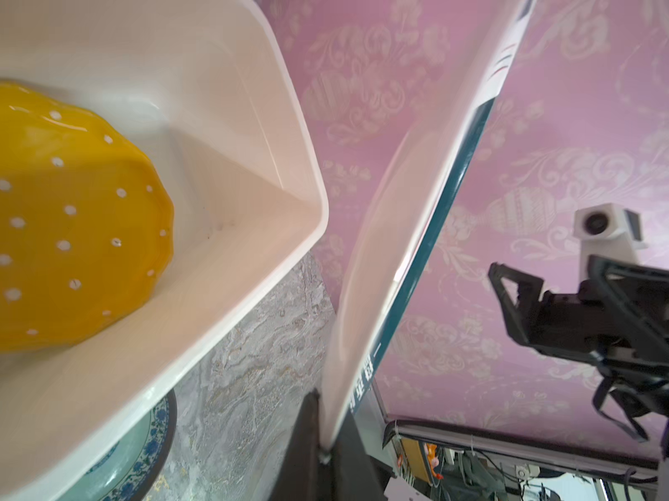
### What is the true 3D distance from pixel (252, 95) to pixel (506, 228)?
458 mm.

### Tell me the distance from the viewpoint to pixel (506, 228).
504 mm.

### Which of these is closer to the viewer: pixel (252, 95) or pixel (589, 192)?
Pixel (252, 95).

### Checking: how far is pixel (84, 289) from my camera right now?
241 mm.

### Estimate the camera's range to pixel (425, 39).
432 mm.

